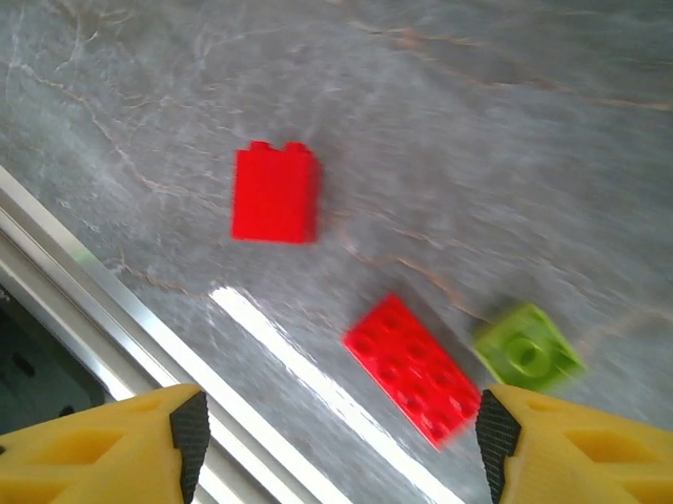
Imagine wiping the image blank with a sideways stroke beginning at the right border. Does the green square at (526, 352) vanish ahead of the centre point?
yes

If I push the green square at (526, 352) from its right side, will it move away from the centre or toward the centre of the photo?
toward the centre

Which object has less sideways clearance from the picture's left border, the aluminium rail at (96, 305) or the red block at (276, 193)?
the aluminium rail

